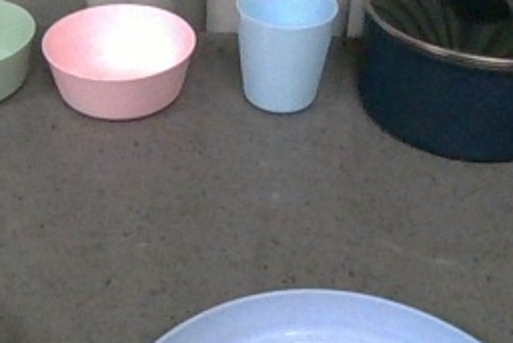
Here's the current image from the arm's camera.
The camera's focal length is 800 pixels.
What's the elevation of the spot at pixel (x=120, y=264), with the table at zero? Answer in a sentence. Its height is 0.0cm.
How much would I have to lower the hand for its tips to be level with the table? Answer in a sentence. The tips are 27.5cm up.
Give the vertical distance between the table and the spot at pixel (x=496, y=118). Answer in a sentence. Its height is 3.8cm.
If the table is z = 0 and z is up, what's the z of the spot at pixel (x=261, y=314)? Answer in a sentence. It's 2.1cm up.
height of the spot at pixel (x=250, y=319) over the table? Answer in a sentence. Its height is 2.1cm.
